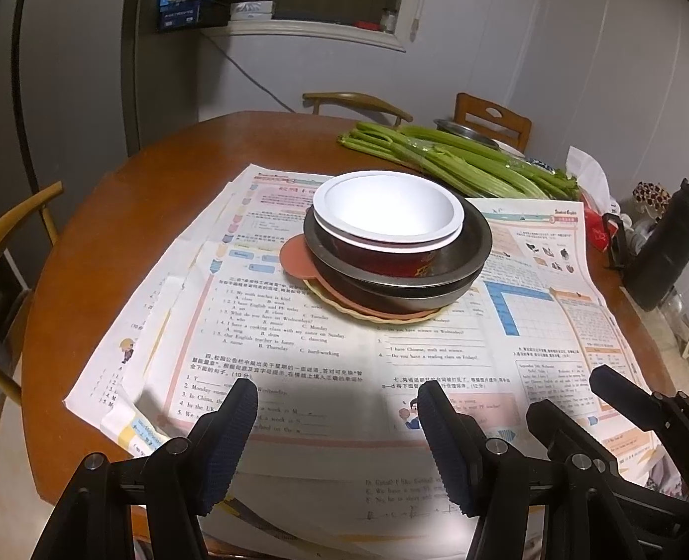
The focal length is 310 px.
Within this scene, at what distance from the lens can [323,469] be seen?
152mm

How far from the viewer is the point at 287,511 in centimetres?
12.9

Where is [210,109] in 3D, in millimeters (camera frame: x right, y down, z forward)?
(-628, -826, 1199)

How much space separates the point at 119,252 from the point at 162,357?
145 mm

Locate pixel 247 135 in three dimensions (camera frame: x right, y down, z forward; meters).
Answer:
(-0.185, -0.283, 0.528)

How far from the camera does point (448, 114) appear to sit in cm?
133.9

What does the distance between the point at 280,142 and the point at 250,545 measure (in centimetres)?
56.6

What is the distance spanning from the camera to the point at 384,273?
0.196 metres

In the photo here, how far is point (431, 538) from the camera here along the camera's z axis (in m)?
0.125

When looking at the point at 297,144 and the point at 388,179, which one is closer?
the point at 388,179

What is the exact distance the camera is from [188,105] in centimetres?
106.7

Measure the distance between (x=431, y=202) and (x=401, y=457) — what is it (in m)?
0.190

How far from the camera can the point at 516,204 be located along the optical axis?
42.4 cm

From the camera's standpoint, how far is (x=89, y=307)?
19.5cm

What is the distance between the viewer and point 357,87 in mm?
1234

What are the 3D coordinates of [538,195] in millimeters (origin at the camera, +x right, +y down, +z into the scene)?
(314, -143, 414)

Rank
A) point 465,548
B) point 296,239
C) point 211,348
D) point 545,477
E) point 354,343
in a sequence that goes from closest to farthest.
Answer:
point 545,477 < point 465,548 < point 211,348 < point 354,343 < point 296,239

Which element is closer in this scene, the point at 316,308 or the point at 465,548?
the point at 465,548

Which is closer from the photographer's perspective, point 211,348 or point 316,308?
point 211,348

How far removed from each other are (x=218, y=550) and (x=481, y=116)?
1531mm

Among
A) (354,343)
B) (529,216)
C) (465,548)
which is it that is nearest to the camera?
(465,548)

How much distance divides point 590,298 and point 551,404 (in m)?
0.358

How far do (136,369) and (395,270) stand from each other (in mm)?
190
